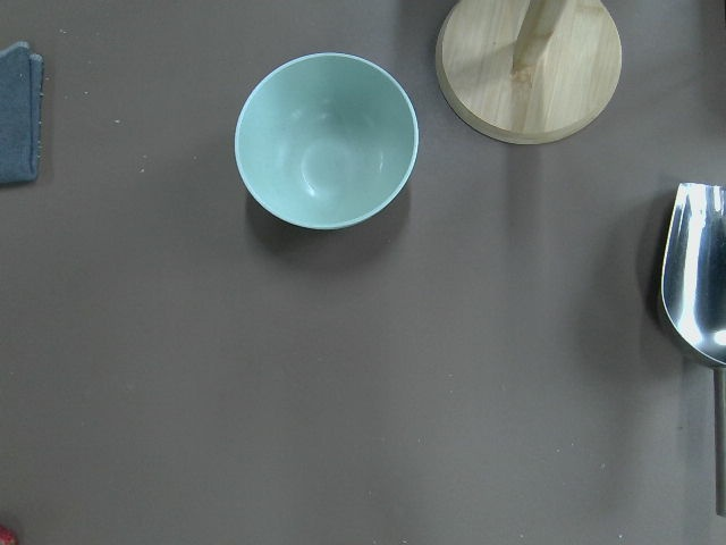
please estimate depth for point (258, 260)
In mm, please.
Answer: Maybe 429 millimeters.
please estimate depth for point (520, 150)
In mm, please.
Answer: Maybe 429 millimeters.
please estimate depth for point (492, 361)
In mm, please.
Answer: Maybe 403 millimeters.
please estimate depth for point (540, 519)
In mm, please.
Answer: Maybe 383 millimeters.
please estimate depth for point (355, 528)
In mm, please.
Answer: Maybe 391 millimeters.
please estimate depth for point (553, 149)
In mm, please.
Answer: Maybe 427 millimeters.
